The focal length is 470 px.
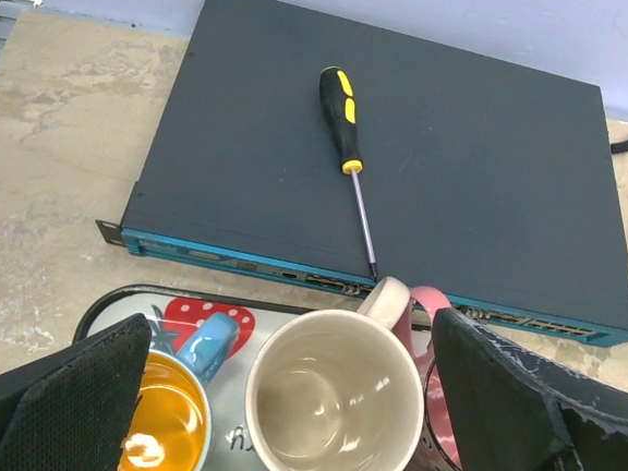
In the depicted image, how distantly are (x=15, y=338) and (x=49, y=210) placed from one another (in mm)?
108

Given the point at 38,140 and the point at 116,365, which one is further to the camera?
the point at 38,140

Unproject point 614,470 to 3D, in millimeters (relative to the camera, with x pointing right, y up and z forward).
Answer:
(40, -31, 61)

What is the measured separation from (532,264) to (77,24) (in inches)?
19.83

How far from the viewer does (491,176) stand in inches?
17.21

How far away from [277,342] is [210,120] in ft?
0.77

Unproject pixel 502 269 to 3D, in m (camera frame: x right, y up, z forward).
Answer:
(0.161, -0.029, 0.398)

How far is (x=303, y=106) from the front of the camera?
0.43 m

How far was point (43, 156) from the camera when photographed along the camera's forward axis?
1.356 ft

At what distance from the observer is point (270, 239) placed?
37.0cm

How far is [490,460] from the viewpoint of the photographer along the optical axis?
10.1 centimetres

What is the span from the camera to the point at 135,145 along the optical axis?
17.10 inches

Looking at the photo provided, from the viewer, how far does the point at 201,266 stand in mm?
393

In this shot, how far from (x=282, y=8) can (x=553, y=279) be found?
0.37 metres

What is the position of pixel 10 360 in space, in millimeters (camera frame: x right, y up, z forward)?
(-222, -91, 340)

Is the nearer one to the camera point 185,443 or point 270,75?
point 185,443

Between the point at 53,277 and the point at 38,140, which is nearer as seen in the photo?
the point at 53,277

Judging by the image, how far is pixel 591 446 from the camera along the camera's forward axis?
0.214 feet

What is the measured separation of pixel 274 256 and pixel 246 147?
10.2 centimetres

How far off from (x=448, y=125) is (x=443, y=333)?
14.01 inches

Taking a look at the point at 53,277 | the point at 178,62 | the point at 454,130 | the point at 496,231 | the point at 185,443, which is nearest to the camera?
the point at 185,443

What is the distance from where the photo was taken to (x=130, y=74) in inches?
18.41

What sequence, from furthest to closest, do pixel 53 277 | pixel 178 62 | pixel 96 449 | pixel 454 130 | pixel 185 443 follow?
pixel 178 62, pixel 454 130, pixel 53 277, pixel 185 443, pixel 96 449
